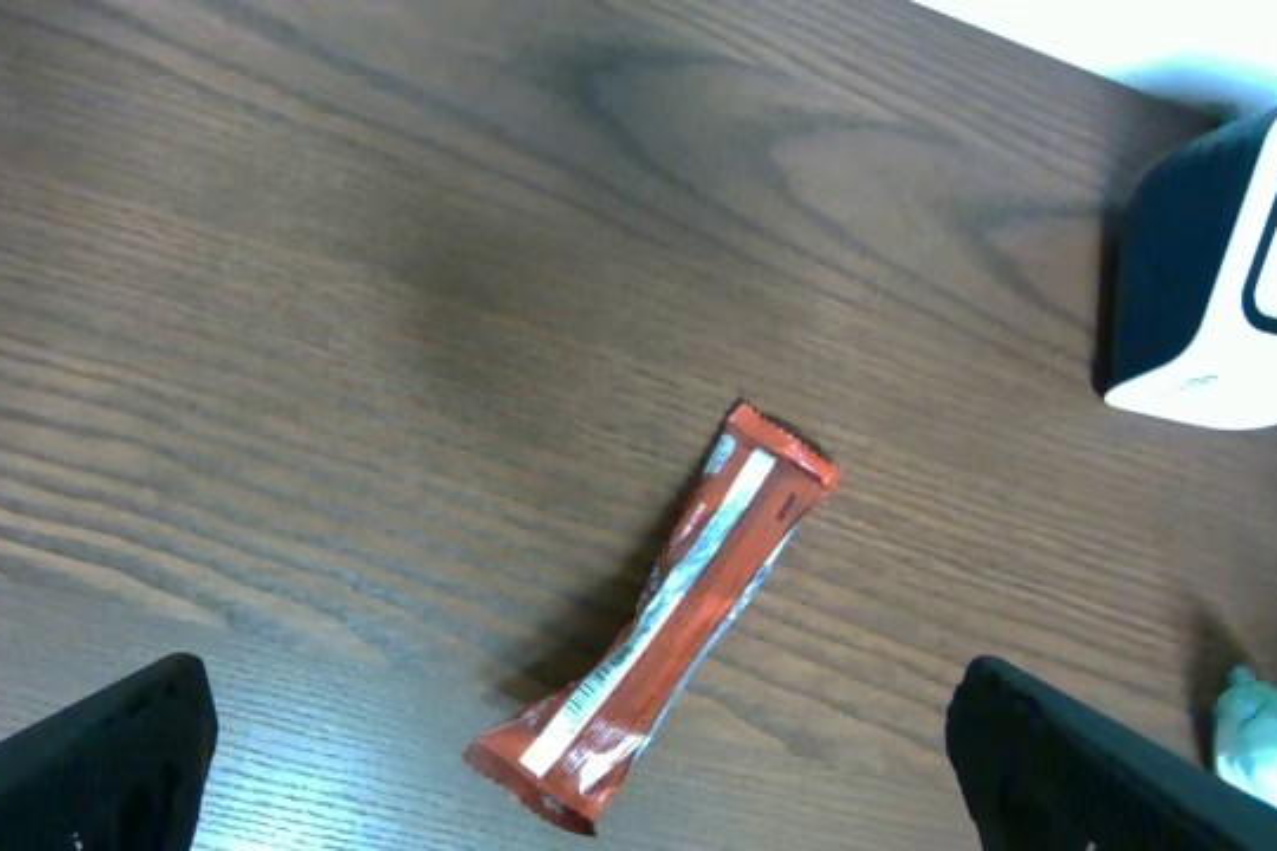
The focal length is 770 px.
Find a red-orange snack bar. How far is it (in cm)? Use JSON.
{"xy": [556, 755], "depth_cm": 25.6}
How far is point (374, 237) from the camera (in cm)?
30.4
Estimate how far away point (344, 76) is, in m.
0.310
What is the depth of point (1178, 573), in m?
0.353
